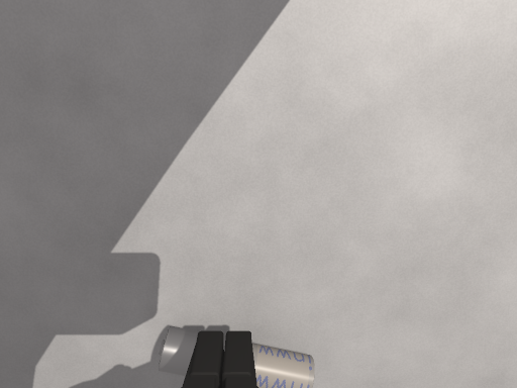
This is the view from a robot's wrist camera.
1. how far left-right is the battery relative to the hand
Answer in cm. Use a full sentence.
Laterally, the battery lies away from the gripper tips by 1.7cm to the right.
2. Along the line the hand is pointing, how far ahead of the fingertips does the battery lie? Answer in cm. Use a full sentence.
Looking down the gripper's axis, the fingertips are behind the battery by 0.8cm.
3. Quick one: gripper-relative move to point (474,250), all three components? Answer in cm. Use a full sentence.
For the tool tip to get to point (474,250), move it 10.5cm to the right, 3.6cm up and 2.1cm forward.
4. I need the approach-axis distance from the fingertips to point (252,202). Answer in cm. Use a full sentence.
For the fingertips to be even with point (252,202), the arm must advance 2.2cm.
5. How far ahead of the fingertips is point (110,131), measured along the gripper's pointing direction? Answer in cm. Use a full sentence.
The approach depth from the fingertips to point (110,131) is about 2.2cm.
